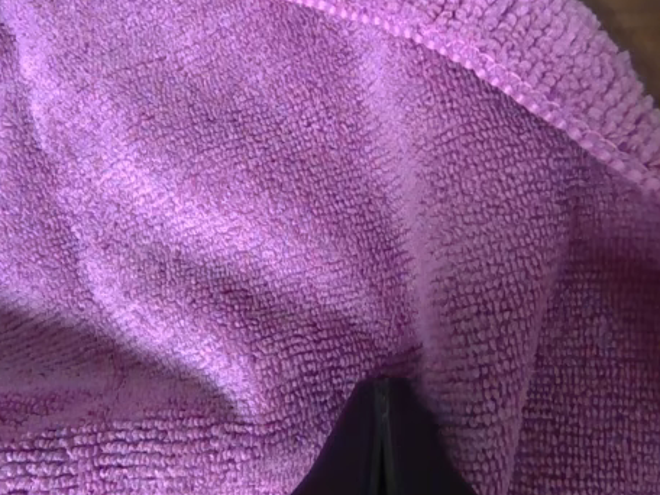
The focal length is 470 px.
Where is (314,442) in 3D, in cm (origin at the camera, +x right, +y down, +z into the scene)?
(-0.3, 3.8, 9.4)

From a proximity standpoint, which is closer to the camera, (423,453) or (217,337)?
(423,453)

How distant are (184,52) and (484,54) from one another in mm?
68

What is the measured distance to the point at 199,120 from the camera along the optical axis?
10.9 cm

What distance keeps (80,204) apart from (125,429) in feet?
0.173

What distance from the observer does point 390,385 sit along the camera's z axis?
0.291 ft

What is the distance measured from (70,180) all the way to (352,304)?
0.075m

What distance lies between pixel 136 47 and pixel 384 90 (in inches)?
2.40

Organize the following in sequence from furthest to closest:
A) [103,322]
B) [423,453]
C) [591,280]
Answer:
[103,322] → [591,280] → [423,453]

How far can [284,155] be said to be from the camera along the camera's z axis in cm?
10.4

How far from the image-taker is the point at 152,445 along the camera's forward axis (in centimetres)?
10.2

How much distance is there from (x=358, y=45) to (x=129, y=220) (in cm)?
6.5

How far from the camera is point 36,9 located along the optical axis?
124 millimetres

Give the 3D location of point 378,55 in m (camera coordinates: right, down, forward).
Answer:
(0.011, -0.041, 0.100)

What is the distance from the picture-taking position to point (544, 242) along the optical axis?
0.280 feet

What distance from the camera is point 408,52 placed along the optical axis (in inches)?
3.81

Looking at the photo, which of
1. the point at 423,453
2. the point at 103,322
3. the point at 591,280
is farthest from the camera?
the point at 103,322

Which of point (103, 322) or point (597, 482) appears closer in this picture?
point (597, 482)

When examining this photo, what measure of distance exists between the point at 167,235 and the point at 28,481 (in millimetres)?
60

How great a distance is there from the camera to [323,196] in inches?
3.98

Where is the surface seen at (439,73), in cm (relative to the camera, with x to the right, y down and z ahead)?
(2.3, -3.6, 9.4)

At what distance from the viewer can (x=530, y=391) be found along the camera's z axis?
0.280ft
